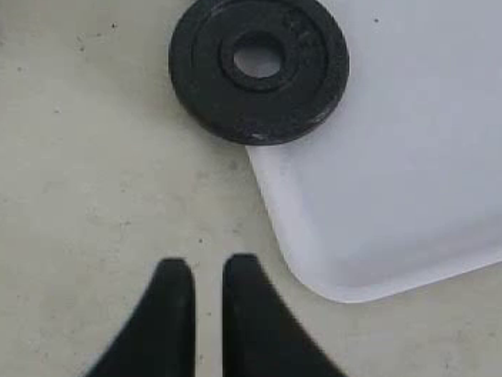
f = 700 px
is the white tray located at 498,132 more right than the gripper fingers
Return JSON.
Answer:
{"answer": true}
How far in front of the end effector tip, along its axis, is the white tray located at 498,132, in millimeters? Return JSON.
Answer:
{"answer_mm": 221}
